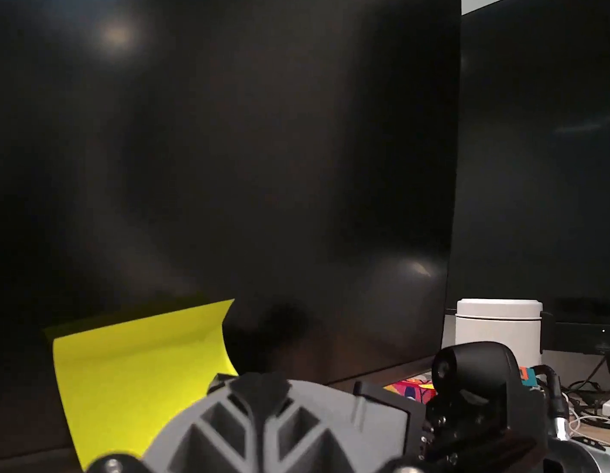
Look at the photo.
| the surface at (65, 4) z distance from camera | 0.14m. |
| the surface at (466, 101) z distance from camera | 1.29m. |
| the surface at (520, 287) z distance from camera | 1.16m. |
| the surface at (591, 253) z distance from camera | 1.03m. |
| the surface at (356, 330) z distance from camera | 0.27m. |
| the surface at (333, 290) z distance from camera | 0.25m. |
